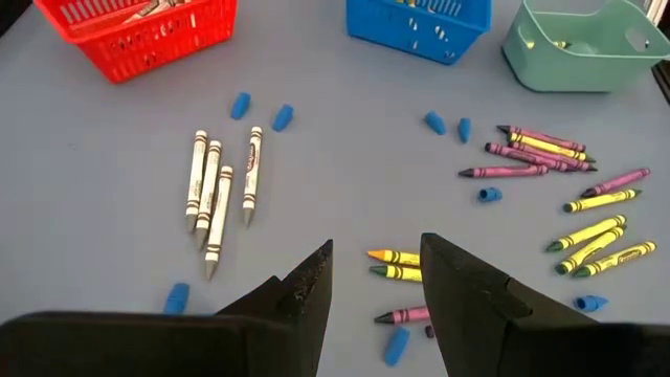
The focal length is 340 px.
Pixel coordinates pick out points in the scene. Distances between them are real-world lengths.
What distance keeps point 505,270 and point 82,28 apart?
43.6 cm

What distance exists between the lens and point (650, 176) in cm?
34.3

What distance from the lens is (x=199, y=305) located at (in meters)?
0.223

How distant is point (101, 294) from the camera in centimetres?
21.7

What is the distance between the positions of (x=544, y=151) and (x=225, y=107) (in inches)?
12.10

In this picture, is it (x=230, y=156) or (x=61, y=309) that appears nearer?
(x=61, y=309)

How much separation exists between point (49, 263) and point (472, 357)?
0.265m

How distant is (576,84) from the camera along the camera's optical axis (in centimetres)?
37.0

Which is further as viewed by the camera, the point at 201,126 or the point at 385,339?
the point at 201,126

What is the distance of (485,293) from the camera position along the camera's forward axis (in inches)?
2.62

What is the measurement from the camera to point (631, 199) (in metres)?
0.324

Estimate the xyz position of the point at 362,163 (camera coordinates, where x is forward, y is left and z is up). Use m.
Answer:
(0.297, -0.022, 0.024)

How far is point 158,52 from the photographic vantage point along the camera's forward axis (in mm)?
301

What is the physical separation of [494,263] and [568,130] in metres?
0.194

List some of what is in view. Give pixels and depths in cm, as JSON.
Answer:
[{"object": "silver crayons", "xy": [224, 189], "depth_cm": 25.8}]

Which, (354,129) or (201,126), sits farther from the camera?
(354,129)

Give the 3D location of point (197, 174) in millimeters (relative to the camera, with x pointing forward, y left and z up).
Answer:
(261, 108, 14)

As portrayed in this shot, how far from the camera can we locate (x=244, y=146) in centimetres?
28.8
